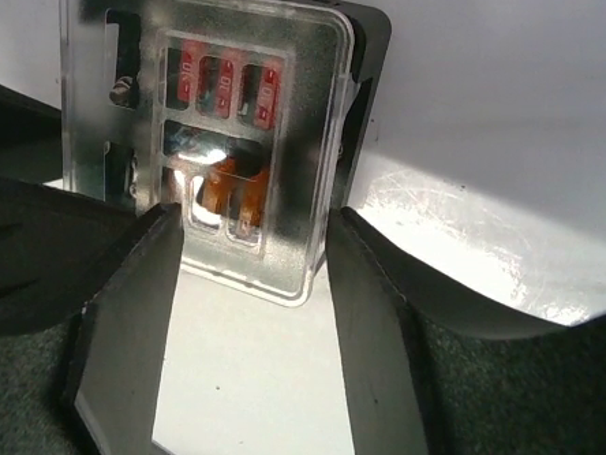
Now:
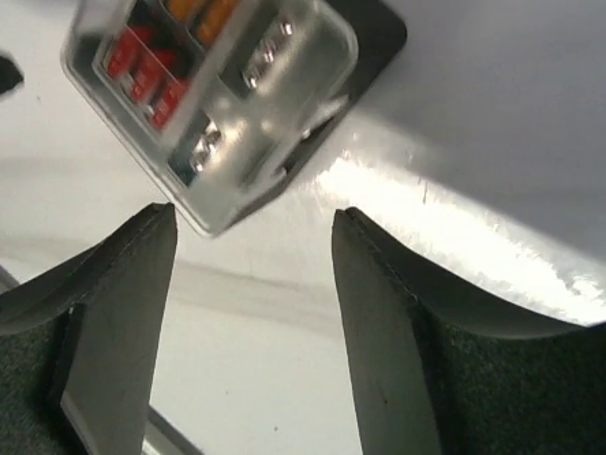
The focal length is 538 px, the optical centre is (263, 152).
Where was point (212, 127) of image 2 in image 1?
moved
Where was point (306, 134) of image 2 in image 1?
moved
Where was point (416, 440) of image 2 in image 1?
on the gripper
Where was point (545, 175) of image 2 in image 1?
[496, 110]
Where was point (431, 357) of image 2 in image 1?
on the gripper
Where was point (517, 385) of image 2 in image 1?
on the gripper
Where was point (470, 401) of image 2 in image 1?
on the gripper
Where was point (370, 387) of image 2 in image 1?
on the gripper
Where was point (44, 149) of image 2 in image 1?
out of view
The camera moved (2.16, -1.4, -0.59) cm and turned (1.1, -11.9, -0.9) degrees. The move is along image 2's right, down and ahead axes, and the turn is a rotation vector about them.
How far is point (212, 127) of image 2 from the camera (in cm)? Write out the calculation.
In image 1: it moved, so can't triangulate
Depth by eye: about 16.1 cm
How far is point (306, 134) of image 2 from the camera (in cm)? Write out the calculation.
In image 1: it moved, so can't triangulate
Depth by eye: about 15.1 cm
